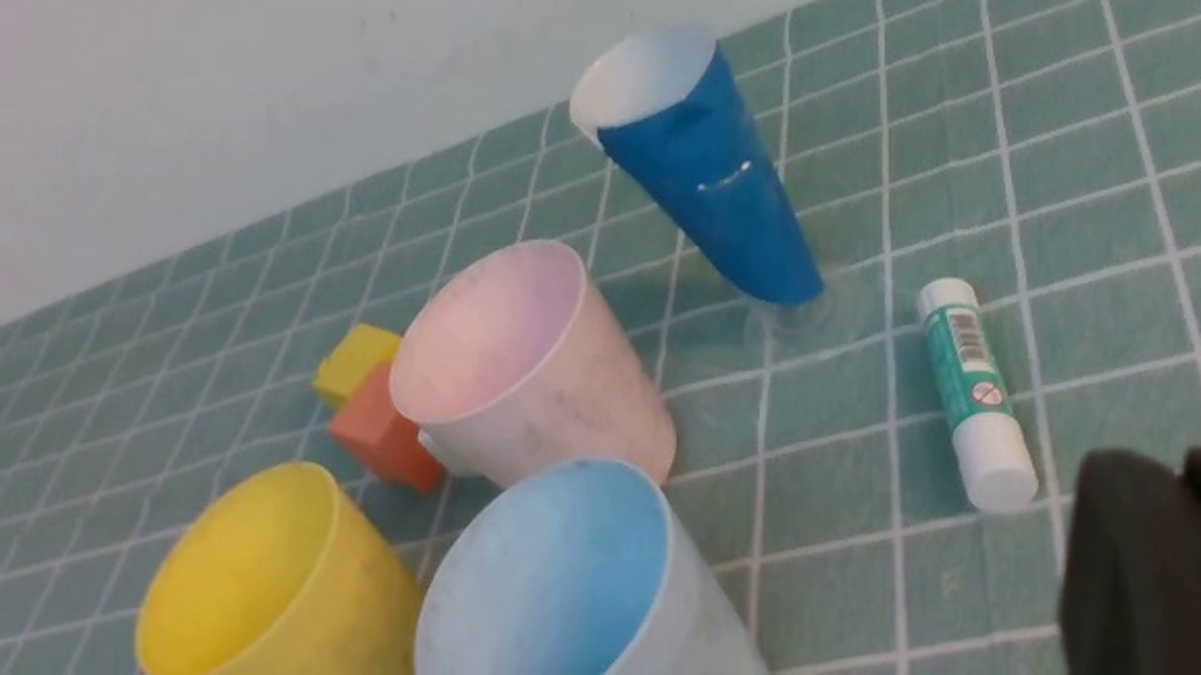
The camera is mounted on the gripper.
Any idea how wide the glue stick at (995, 467) is?
(1) 0.3 inches
(2) 0.7 inches
(2) 0.7 inches

i need the depth for the glue stick at (995, 467)
(1) 25.8 inches
(2) 46.4 inches
(3) 83.6 inches
(4) 14.3 inches
(4) 14.3 inches

Length of the straight line joining the glue stick at (995, 467) and the pink cup at (492, 332)?
(1) 7.4 inches
(2) 15.5 inches
(1) 7.4 inches

Identify the one closer to the camera: the pink cup at (492, 332) or the light blue cup at (575, 576).
(1) the light blue cup
(2) the pink cup
(1) the light blue cup

